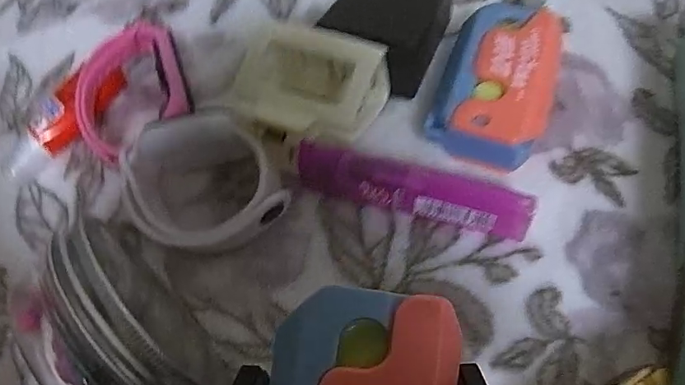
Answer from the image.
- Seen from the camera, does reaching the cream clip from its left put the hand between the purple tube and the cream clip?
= no
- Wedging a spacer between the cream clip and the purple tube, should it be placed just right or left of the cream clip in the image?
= right
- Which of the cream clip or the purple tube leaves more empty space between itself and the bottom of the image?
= the cream clip
